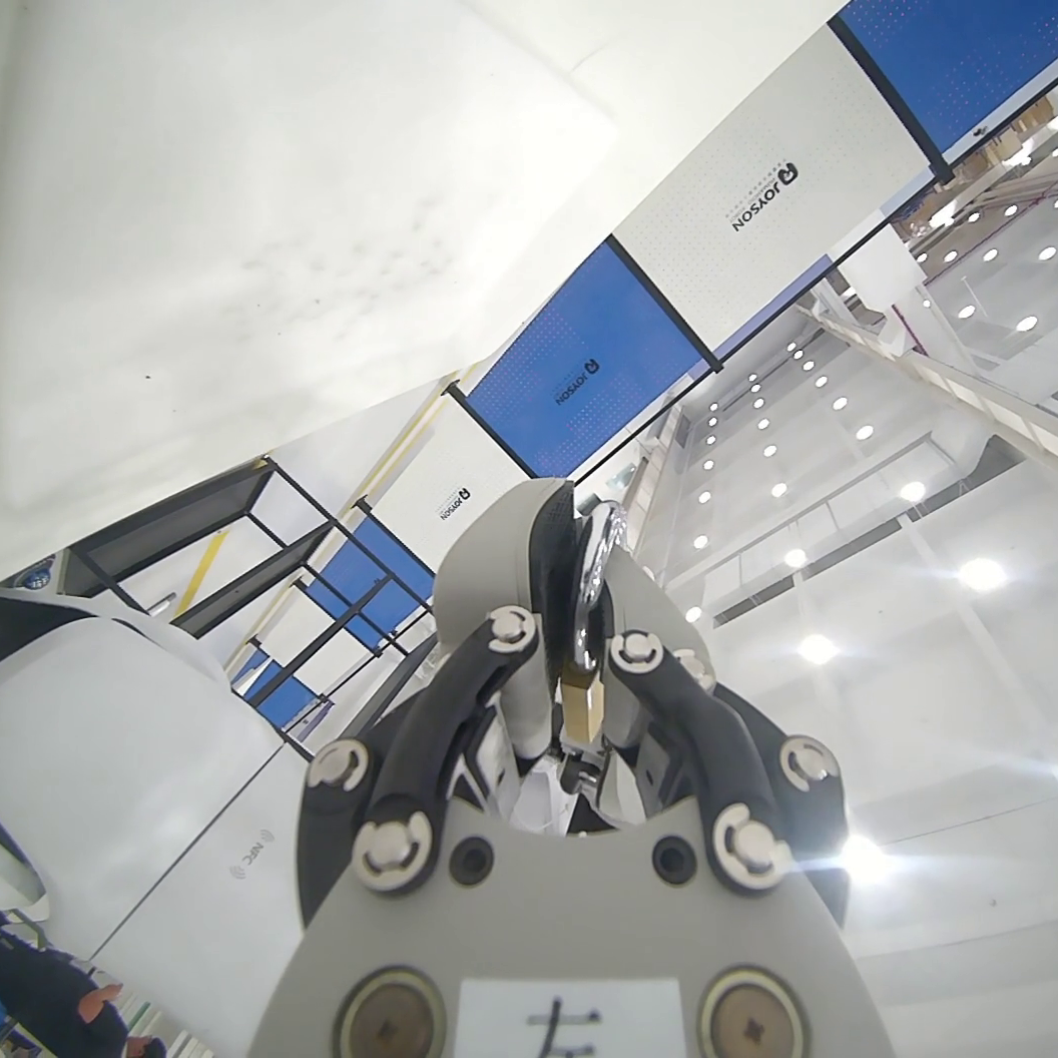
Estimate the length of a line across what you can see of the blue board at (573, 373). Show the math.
Physical size ≈ 148.6 cm
Edges: (500, 436), (658, 302)
Apparent size = √((658 − 500)² + (436 − 302)²) = 207 px
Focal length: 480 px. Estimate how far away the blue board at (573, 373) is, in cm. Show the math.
Distance = focal length × physical size / apparent size = 480 × 148.6 / 207 = 344.6 cm
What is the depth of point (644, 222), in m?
2.78
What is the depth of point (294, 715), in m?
5.88
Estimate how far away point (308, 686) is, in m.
5.89
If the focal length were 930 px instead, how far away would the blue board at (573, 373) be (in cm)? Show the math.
Distance = focal length × physical size / apparent size = 930 × 148.6 / 207 = 667.6 cm
